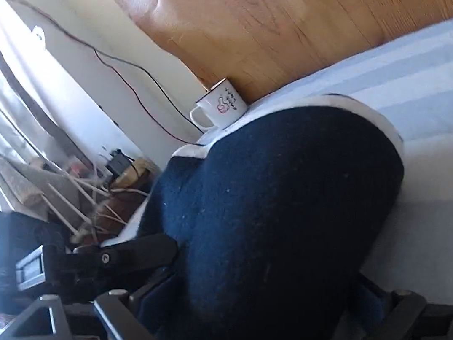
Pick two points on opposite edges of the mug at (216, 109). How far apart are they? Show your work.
Actual size ≈ 11.5 cm
Edges: (196, 126), (237, 93)
Size in pixels = √((237 - 196)² + (126 - 93)²) = 53 px
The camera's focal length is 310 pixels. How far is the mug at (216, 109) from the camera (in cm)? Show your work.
Distance = focal length · actual size / size in pixels = 310 · 11.5 / 53 = 67.3 cm
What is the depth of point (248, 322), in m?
0.11
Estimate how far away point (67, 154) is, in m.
1.02
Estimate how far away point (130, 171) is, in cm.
76.5
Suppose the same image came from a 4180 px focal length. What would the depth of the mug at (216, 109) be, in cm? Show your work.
Distance = focal length · actual size / size in pixels = 4180 · 11.5 / 53 = 907.0 cm
